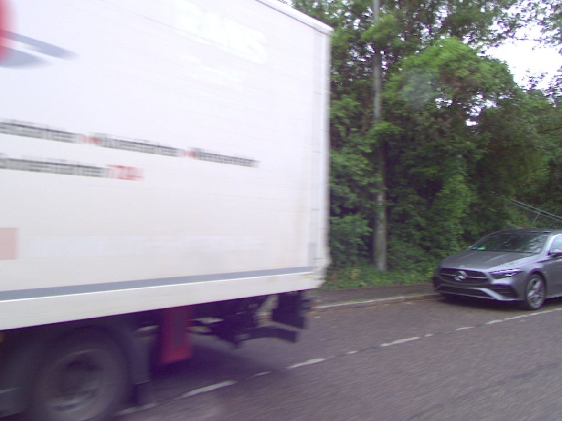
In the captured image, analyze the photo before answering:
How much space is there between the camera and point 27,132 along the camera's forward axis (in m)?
2.58

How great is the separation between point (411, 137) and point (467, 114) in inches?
97.1

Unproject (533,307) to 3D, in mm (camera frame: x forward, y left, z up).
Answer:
(9154, -4473, -1692)

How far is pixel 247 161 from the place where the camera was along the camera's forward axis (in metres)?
3.92

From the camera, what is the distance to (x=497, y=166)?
1532 centimetres

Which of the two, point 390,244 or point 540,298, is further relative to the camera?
point 390,244

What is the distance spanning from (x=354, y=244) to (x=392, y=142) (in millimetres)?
4302

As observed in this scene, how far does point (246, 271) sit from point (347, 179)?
8534 mm

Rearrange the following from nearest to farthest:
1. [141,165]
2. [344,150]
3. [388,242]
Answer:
[141,165] < [344,150] < [388,242]

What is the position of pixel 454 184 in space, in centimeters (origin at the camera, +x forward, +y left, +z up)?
(1311, -445, 64)

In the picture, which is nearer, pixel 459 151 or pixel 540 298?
pixel 540 298

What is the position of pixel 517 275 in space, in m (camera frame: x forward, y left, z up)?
(8.93, -4.09, -1.11)

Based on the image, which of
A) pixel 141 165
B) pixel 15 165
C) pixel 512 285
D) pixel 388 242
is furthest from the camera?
pixel 388 242

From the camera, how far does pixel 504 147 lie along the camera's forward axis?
15382 mm

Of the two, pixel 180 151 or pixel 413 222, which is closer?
pixel 180 151

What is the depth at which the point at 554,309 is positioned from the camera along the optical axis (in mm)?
9059

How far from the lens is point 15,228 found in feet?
8.26

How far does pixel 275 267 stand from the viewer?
4.19 m

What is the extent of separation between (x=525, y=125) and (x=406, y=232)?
4.09 m

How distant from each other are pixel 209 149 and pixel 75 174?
43.4 inches

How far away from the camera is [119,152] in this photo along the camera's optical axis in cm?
305

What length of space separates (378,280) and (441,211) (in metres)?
3.60

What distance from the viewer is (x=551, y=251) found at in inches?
383
